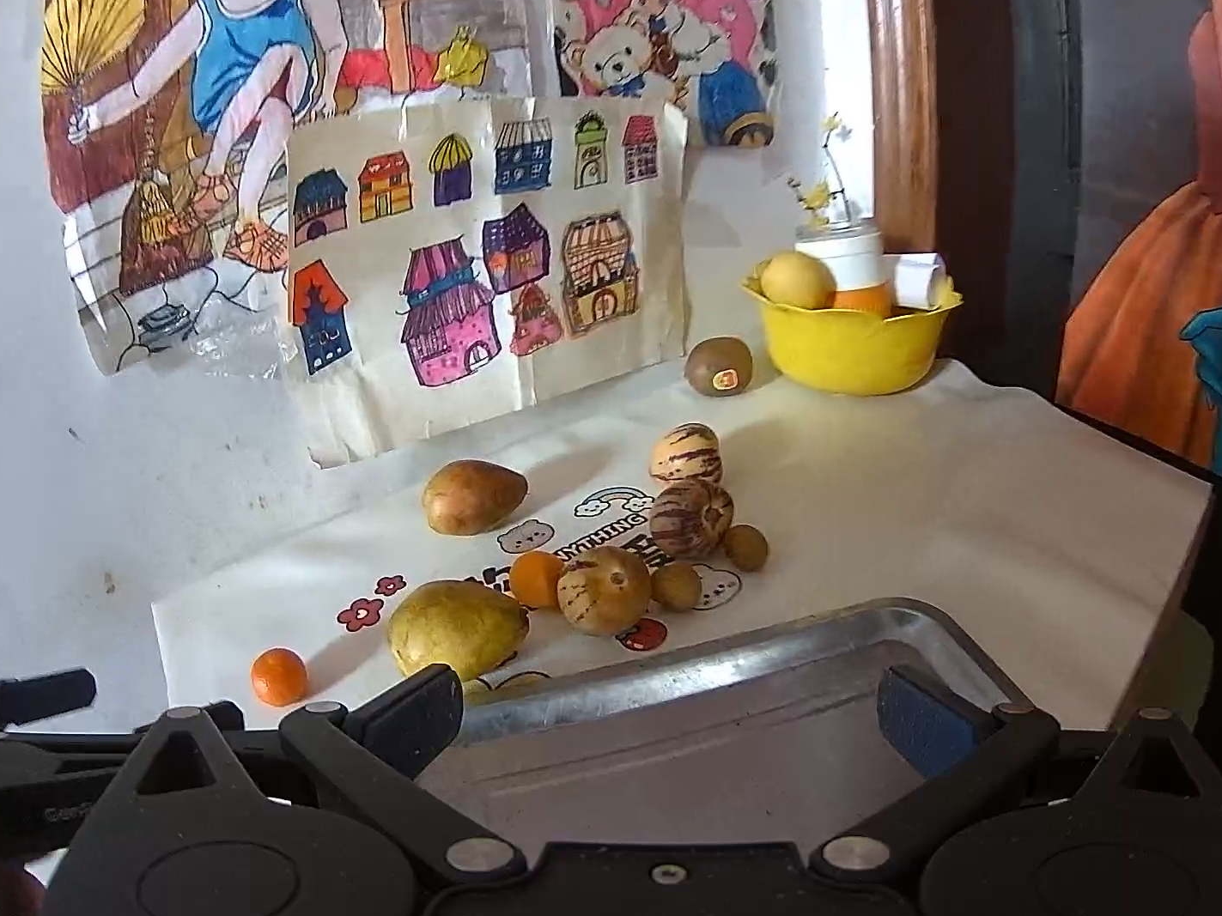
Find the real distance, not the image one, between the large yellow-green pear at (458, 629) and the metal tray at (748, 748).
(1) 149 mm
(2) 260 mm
1
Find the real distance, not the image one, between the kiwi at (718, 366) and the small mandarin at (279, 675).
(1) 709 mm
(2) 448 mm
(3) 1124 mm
2
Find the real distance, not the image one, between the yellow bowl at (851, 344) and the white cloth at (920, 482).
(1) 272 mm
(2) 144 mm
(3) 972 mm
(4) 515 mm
2
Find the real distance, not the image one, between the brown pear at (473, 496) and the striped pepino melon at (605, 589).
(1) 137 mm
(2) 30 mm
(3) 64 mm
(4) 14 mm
1
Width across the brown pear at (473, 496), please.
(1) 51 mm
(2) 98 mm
1
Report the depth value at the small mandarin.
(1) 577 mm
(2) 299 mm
2
